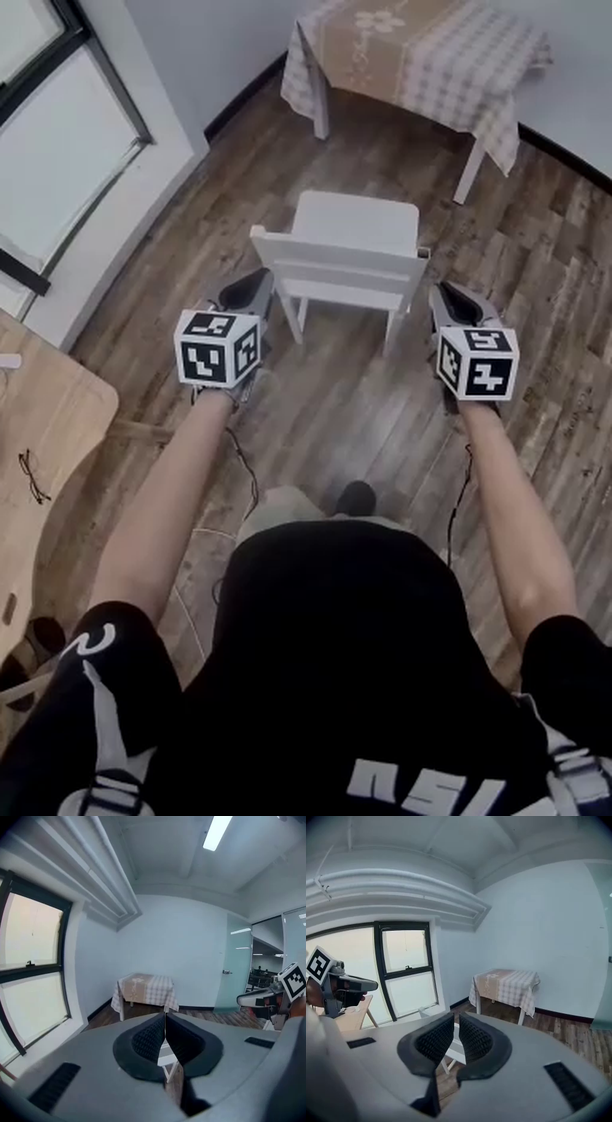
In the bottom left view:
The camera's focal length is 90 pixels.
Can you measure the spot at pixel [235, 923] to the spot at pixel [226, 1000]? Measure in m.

approximately 1.91 m

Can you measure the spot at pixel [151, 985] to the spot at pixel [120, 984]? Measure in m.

approximately 0.44 m

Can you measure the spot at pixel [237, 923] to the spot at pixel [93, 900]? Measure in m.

approximately 2.94 m

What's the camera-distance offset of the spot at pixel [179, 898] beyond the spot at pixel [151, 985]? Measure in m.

approximately 0.42 m

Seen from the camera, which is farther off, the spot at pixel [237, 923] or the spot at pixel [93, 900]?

the spot at pixel [237, 923]

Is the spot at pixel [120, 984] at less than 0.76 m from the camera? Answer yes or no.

no

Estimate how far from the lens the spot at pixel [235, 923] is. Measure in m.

approximately 1.50 m

